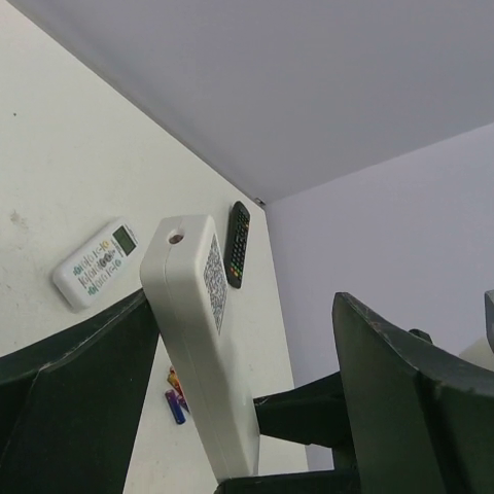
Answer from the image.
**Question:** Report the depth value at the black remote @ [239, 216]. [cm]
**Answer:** 78.9cm

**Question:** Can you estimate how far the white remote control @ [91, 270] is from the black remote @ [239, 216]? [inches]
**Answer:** 16.1in

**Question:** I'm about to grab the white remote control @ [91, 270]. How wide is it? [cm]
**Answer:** 5.0cm

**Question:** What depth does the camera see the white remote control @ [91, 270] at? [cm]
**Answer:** 41.0cm

